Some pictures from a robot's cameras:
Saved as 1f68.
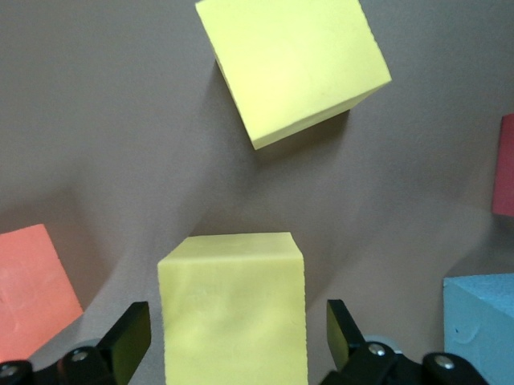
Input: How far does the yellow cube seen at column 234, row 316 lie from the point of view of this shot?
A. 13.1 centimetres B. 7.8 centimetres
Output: A.
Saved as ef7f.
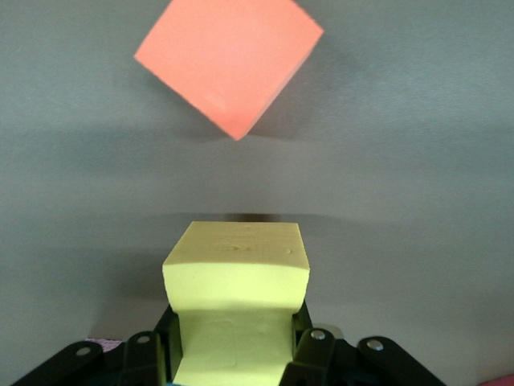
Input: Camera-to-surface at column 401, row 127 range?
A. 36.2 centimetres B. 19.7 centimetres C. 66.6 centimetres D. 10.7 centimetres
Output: B.
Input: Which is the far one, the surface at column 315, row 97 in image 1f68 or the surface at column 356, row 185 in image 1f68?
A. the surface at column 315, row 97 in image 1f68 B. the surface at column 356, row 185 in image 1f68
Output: B.
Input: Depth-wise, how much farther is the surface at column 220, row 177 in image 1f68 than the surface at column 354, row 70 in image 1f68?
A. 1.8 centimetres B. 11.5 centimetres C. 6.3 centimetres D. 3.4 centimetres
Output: C.
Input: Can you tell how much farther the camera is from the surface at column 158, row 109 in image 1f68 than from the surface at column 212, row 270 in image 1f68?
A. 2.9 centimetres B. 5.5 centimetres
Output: B.
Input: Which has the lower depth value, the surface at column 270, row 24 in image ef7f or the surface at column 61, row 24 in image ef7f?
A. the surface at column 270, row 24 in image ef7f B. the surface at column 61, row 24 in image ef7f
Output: A.
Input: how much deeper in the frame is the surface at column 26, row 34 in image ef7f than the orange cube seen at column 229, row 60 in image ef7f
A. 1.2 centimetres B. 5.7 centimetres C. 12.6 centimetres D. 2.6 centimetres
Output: B.
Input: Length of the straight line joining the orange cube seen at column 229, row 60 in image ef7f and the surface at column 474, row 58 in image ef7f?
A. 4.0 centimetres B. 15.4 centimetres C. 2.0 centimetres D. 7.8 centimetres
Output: B.
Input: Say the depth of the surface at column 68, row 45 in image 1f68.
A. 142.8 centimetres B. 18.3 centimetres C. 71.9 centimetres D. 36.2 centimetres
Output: B.
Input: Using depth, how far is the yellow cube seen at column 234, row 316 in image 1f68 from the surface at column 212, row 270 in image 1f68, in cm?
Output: 2.2 centimetres
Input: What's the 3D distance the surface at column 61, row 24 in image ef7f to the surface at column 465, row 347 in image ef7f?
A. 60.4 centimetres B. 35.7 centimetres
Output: B.
